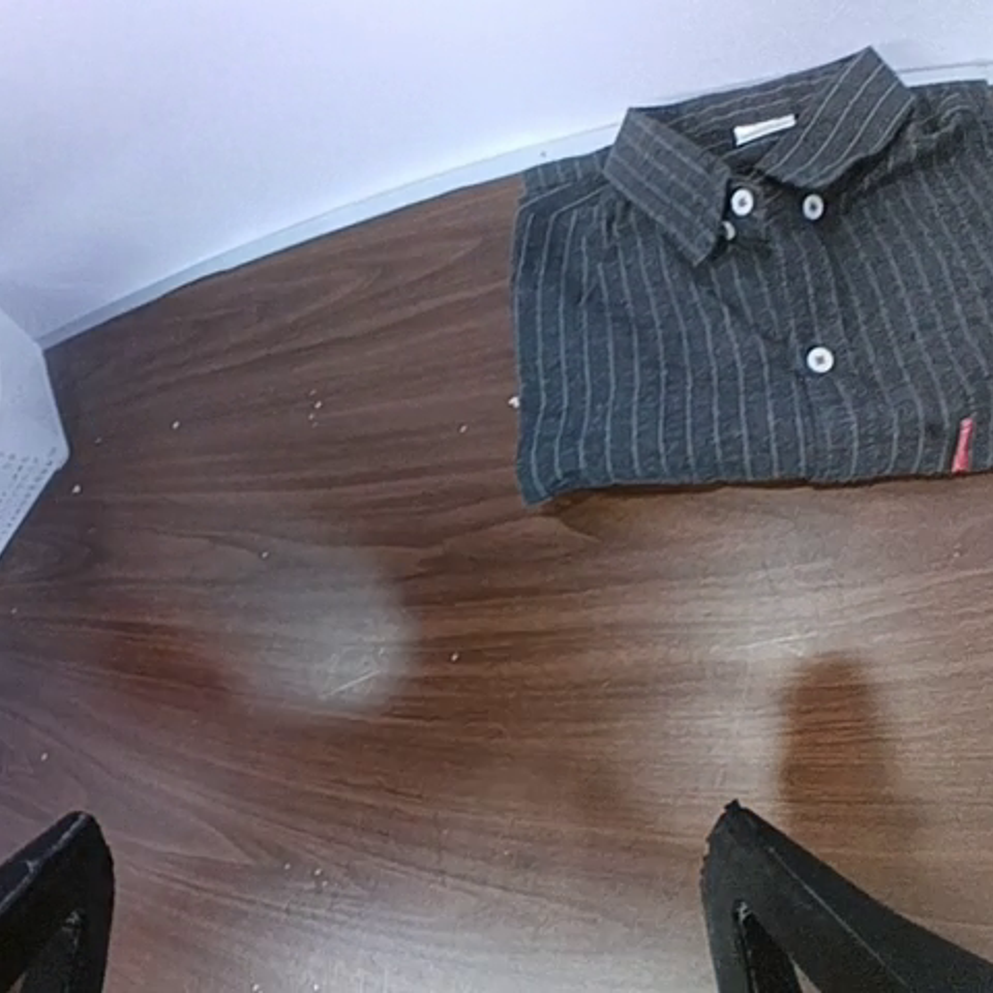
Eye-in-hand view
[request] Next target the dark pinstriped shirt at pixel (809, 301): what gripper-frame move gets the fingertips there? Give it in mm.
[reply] 177 mm to the right, 58 mm up and 212 mm forward.
